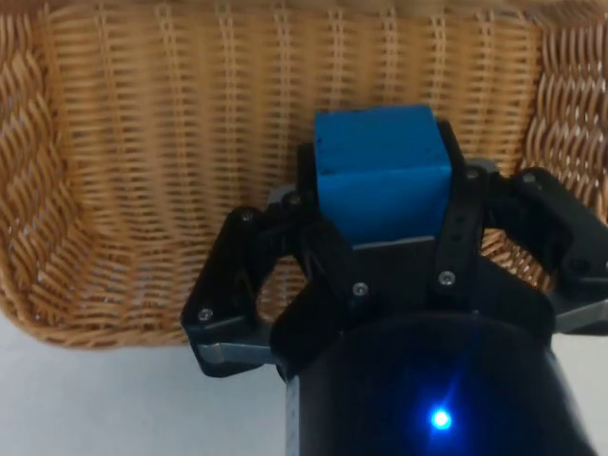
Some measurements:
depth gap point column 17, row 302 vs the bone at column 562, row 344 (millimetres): not in the image
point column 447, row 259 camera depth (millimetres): 141
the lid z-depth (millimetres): can't see any lid
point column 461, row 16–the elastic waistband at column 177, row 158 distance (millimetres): no elastic waistband in this image
